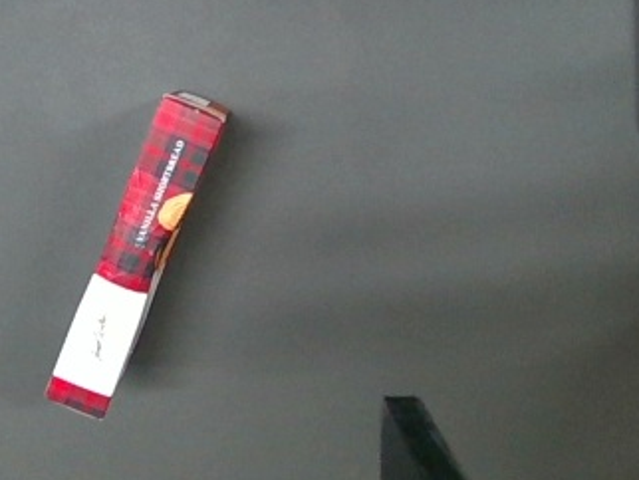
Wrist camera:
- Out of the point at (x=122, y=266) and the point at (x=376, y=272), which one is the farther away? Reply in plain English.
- Between the point at (x=122, y=266) and the point at (x=376, y=272), the more distant from the lens is the point at (x=376, y=272).
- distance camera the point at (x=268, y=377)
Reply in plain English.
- The camera is separated from the point at (x=268, y=377) by 58.5 cm.
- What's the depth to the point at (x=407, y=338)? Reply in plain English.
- Looking through the camera, the point at (x=407, y=338) is about 58.8 cm away.
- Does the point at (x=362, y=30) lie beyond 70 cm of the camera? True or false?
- false
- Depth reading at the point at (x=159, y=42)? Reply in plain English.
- Along the camera's viewing axis, the point at (x=159, y=42) is 51.9 cm out.
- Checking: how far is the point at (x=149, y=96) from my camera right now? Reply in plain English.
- The depth at the point at (x=149, y=96) is 52.7 cm.
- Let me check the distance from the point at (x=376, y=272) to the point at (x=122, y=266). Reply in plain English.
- The direct distance between the point at (x=376, y=272) and the point at (x=122, y=266) works out to 19.2 cm.
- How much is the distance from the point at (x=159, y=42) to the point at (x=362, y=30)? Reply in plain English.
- The straight-line distance between the point at (x=159, y=42) and the point at (x=362, y=30) is 14.1 cm.
